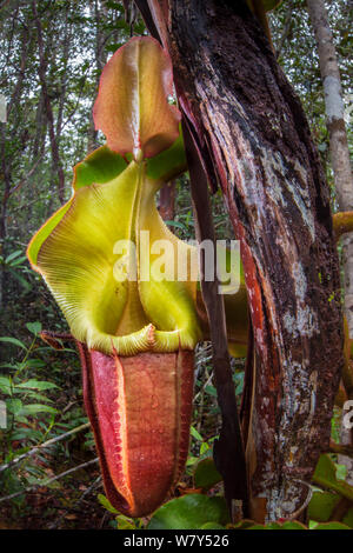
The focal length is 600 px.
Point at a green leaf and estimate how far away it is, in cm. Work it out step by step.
Location: (190, 513)
Edge pixels: (151, 519), (226, 507)
Apparent span = √((226 - 151)² + (519 - 507)²) = 76 px
Real span ≈ 5.5 cm
Depth = focal length · real span / apparent span = 600 · 5.5 / 76 = 43.4 cm
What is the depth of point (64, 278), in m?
0.486
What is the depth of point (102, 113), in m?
0.488
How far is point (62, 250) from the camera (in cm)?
48.0
